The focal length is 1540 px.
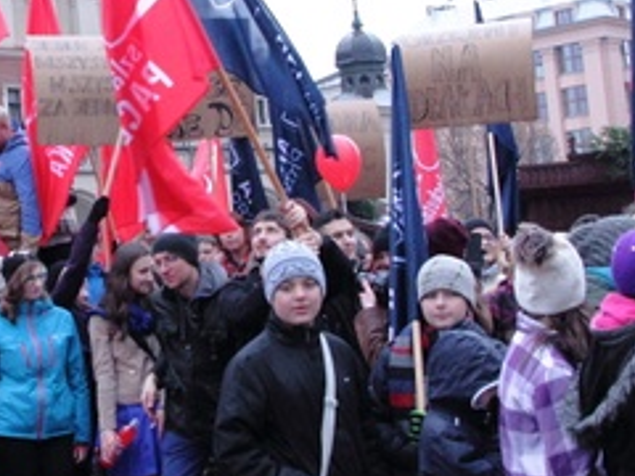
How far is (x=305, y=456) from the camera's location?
5.72m

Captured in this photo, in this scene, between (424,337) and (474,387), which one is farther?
(424,337)

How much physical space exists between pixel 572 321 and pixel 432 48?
518 centimetres

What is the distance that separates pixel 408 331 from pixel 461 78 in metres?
3.72

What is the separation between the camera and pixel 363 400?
6213 mm

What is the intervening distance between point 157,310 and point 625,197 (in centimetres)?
1444

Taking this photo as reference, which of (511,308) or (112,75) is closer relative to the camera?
(511,308)

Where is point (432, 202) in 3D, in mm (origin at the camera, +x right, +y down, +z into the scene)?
(1020, -326, 14145)

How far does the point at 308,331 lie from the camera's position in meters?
5.90

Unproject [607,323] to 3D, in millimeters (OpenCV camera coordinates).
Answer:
(898, 267, 5033)

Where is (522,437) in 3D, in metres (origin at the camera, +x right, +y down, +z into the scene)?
(0.67, 0.66, 5.30)

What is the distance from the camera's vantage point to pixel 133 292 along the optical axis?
8190 millimetres

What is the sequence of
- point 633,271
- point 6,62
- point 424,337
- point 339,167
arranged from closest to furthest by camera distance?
point 633,271, point 424,337, point 339,167, point 6,62

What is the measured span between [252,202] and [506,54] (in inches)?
116

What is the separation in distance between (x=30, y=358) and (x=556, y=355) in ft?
11.7

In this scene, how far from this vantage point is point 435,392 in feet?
19.0

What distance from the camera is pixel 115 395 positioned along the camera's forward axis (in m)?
8.15

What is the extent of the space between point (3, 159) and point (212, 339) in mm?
3865

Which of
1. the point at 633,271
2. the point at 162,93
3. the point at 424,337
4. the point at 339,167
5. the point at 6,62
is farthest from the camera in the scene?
the point at 6,62

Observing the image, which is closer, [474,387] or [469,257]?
[474,387]

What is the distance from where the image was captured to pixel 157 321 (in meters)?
8.09

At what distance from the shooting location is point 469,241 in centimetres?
943

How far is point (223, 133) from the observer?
11300 millimetres
